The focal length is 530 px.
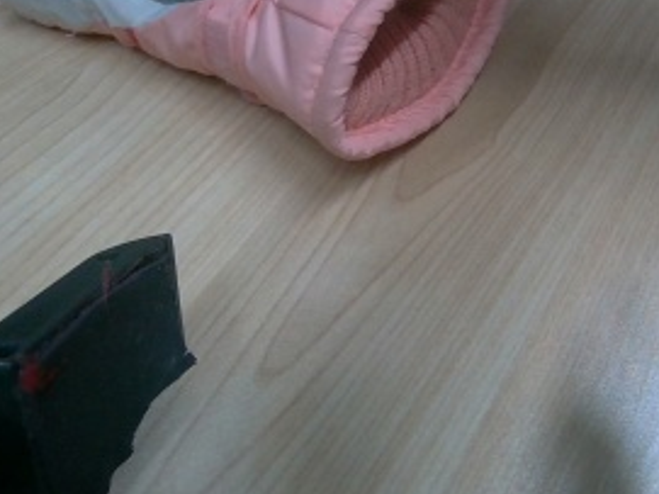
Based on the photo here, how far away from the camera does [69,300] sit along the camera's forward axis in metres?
0.071

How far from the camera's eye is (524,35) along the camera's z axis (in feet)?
0.579

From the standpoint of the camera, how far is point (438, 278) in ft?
0.430

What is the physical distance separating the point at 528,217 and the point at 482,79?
5.6 centimetres

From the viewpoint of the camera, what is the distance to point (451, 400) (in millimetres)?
115

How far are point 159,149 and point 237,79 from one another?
3.5 centimetres

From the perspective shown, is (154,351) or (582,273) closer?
(154,351)

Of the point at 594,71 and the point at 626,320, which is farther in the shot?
the point at 594,71

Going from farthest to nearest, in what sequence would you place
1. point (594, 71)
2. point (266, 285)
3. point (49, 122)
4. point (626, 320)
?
point (49, 122), point (594, 71), point (266, 285), point (626, 320)

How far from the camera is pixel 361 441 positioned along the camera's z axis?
0.372 ft

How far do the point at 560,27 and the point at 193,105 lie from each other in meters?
0.129

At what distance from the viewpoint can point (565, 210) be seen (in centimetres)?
13.6

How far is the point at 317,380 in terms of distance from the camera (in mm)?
122

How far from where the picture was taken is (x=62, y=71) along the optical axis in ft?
0.659

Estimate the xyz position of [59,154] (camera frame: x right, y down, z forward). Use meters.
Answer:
(-0.085, -0.030, 0.177)

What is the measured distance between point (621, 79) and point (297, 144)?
4.13 inches

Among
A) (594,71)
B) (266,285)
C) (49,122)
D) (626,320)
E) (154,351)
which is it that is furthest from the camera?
(49,122)

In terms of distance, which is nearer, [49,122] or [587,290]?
[587,290]

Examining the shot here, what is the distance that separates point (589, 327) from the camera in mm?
118

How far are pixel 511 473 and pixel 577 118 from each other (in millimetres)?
105

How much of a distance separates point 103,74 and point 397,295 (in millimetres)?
139

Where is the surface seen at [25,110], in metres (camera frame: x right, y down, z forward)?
(-0.104, -0.047, 0.191)

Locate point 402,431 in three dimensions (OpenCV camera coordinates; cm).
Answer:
(1.6, 4.0, 11.3)
